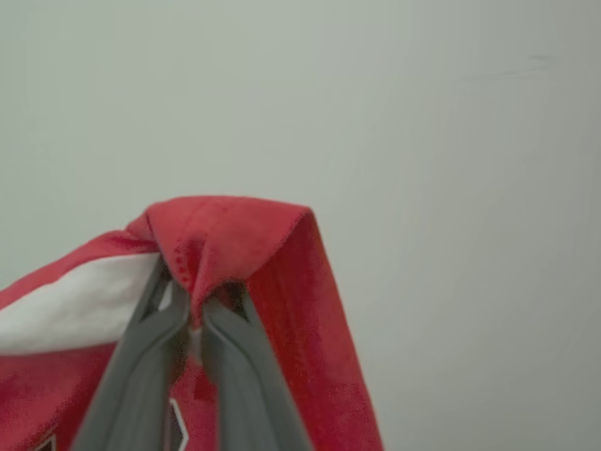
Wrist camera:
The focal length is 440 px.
- What's the 3D distance the point at (446, 244) to the point at (510, 80)? Tell me briefly.
- They're about 20.0cm apart.
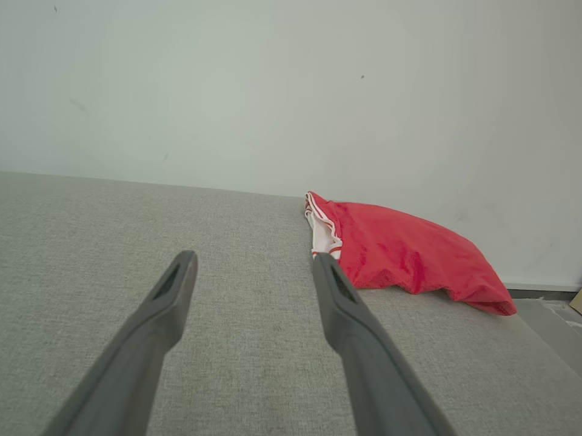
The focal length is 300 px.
- What's the 3D distance the point at (498, 223) to the folded garment at pixel (405, 254)? Tell me briefly.
- They're about 64.1cm apart.
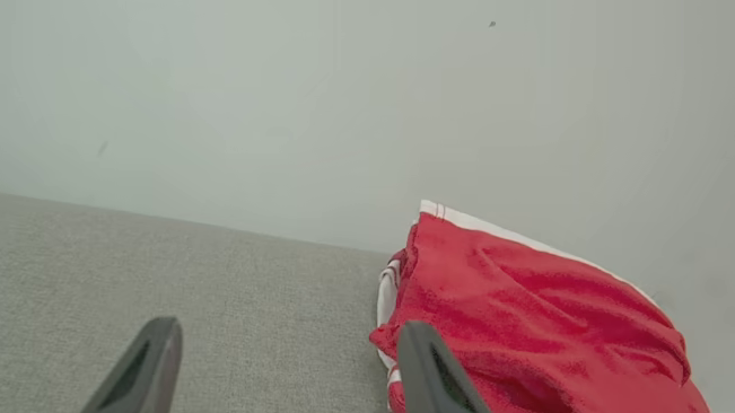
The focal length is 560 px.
- What's the 3D distance the point at (273, 407) to the point at (473, 266)? Tell me briefly.
- They're about 13.2cm apart.
